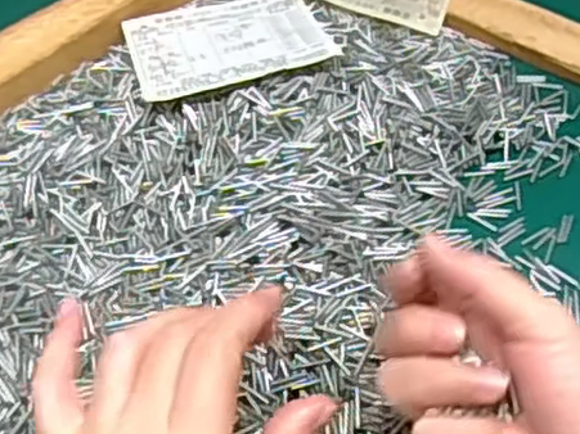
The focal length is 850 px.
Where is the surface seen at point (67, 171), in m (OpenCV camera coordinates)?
(-0.115, -0.024, 0.444)

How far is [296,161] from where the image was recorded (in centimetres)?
44.3

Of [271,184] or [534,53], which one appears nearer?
[271,184]

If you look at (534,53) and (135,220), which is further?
(534,53)

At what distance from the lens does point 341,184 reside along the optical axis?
443mm

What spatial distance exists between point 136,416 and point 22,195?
0.632 ft

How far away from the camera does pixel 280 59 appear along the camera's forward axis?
46.3cm

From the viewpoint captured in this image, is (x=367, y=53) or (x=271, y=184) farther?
(x=367, y=53)

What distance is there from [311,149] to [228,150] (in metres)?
0.04

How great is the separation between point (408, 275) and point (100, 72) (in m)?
0.26

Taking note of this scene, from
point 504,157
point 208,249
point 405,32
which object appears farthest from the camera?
point 405,32

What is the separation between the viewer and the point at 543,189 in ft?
1.49

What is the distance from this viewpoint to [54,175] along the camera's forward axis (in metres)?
0.44

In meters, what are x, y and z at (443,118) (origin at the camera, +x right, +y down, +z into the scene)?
(0.084, -0.054, 0.466)

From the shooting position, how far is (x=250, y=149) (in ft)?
1.46

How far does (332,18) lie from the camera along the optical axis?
1.703 ft

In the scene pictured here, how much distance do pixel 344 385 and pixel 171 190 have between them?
140 millimetres

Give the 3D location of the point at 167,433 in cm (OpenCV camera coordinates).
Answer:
(-3.8, 6.8, 27.4)

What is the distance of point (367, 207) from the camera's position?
0.44m

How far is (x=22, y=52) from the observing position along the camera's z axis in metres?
0.48

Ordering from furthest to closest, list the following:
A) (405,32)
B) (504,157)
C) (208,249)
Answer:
(405,32)
(504,157)
(208,249)

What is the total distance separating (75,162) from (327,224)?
136mm

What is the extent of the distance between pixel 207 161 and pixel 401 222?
0.11 m
